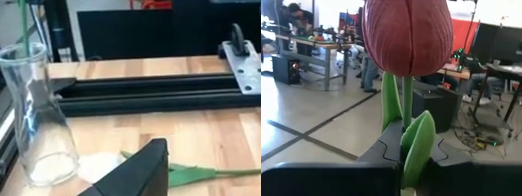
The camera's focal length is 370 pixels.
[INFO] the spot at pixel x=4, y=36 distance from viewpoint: 3.15 m
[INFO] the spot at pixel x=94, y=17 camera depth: 1.33 m
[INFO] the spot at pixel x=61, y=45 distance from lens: 2.25 m
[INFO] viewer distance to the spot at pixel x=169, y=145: 0.44 m
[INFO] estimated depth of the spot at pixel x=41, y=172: 0.41 m
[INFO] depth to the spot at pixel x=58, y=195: 0.39 m
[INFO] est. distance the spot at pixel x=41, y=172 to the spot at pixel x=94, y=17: 0.99 m
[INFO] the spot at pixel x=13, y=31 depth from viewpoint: 3.22 m
